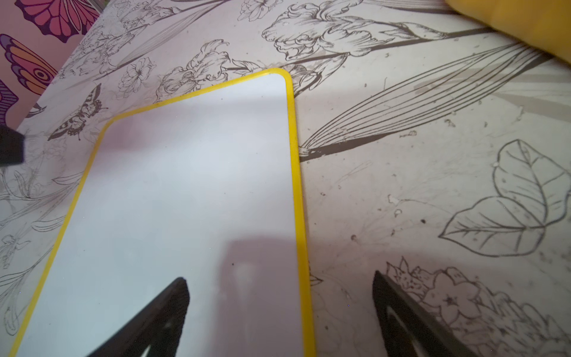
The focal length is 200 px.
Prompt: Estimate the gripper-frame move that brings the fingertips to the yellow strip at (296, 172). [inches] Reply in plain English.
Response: 0.4 in to the right, 1.1 in up and 2.4 in forward from the fingertips.

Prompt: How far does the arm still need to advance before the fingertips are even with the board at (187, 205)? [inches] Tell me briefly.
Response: It's 2.5 in.

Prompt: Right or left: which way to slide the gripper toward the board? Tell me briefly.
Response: Left, judging by the image.

